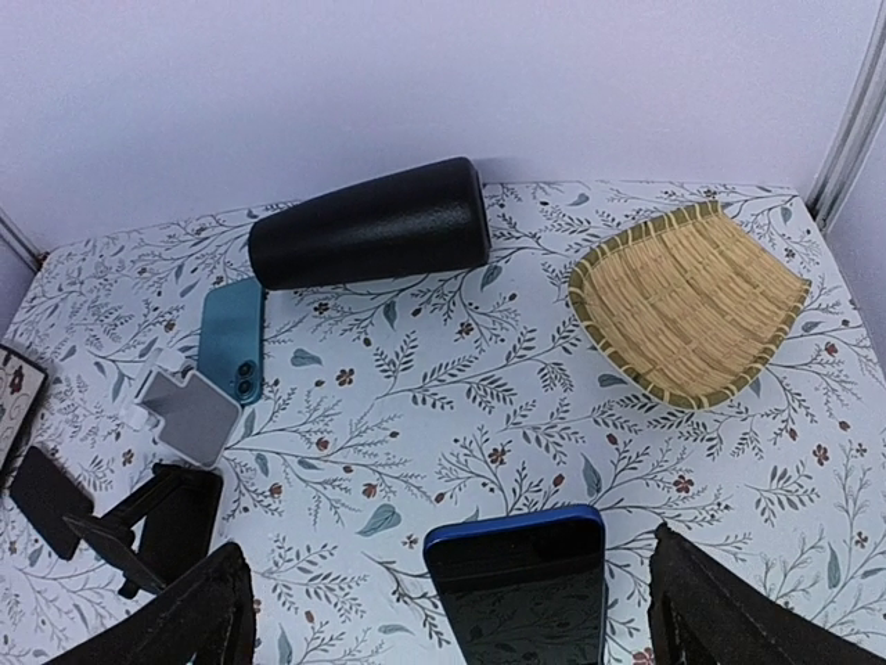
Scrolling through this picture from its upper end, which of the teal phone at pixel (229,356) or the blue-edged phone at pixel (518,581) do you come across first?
The teal phone.

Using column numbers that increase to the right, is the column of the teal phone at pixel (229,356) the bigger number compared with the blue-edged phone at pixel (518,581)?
No.

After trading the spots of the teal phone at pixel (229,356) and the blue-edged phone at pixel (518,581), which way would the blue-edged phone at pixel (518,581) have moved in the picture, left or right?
Left.

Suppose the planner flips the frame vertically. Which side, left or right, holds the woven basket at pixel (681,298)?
Right.

